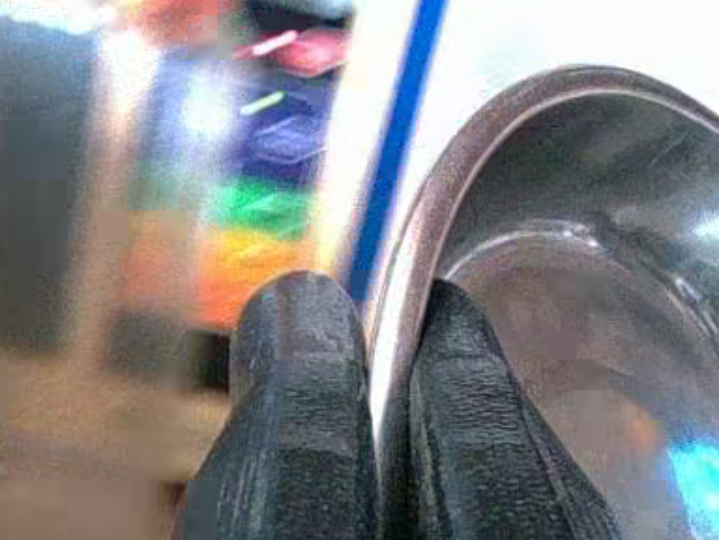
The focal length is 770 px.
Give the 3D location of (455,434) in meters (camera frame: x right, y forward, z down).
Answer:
(0.008, 0.066, 0.014)

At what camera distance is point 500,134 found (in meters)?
0.108

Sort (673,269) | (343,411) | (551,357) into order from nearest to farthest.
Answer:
(343,411) → (551,357) → (673,269)

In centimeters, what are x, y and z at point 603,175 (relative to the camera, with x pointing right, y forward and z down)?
(5.1, 16.3, -2.0)

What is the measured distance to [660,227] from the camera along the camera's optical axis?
179 mm

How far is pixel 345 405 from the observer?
6.8 centimetres

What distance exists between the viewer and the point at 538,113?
12.0 cm

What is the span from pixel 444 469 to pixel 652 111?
10.9 centimetres

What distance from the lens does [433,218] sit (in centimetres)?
8.9

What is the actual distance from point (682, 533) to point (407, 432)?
128 mm

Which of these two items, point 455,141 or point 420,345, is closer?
point 420,345

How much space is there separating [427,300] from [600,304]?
0.099 metres

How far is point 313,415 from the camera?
66 millimetres

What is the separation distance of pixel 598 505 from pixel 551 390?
0.311 ft

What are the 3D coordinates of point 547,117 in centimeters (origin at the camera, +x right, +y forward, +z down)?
(3.1, 12.7, -2.5)

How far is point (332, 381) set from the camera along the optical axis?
2.76 inches

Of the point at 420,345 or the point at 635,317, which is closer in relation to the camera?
the point at 420,345

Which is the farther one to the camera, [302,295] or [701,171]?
[701,171]

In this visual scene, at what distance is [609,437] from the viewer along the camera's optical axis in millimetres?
166

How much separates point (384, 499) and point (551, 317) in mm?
99

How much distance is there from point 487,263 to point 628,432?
0.052 meters

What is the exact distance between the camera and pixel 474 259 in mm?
153

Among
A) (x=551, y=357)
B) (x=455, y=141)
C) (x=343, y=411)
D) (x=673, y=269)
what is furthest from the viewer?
(x=673, y=269)
